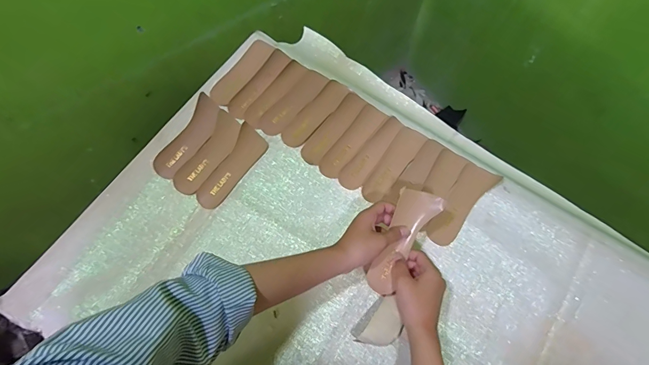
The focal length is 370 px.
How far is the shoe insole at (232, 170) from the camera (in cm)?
61.3
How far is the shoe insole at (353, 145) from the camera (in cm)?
62.2
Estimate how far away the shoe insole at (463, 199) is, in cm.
59.2
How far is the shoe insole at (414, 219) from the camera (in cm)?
50.8
